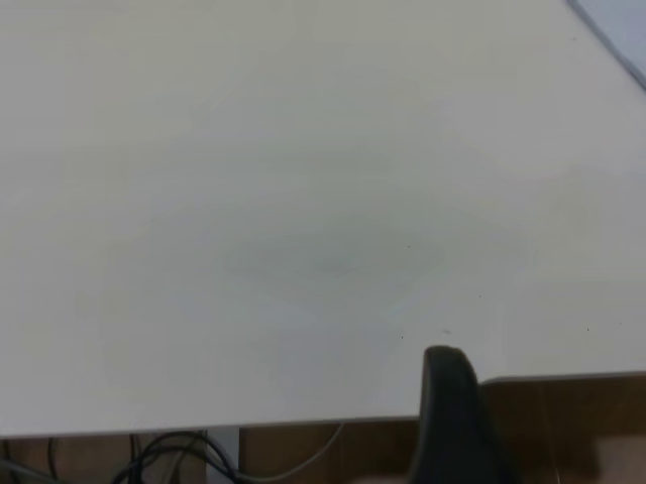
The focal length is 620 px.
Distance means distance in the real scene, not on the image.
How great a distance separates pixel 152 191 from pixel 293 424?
0.23 meters

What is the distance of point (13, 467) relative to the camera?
132.2 centimetres

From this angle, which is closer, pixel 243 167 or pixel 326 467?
pixel 243 167

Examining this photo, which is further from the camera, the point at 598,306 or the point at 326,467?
the point at 326,467

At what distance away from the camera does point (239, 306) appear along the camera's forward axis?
1.633 ft

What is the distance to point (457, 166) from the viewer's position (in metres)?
0.54

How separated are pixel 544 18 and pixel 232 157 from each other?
329 mm

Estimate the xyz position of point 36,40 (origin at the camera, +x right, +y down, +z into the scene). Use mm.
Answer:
(-282, -202, 602)

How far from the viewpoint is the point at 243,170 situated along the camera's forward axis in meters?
0.54

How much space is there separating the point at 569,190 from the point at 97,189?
40.6 cm

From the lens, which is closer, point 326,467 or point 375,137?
point 375,137

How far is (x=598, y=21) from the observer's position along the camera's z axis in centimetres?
59.1

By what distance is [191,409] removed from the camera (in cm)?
46.8

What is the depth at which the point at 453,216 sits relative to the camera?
525mm

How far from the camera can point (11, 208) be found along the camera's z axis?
0.53m

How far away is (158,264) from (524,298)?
0.978 feet

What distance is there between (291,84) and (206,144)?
99 millimetres

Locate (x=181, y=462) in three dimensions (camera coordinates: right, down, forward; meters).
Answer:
(-0.318, 0.456, 1.331)

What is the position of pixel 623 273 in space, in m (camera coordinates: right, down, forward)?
(0.236, 0.020, 0.503)

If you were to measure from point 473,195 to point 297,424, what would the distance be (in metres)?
0.24

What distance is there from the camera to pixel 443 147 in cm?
55.0
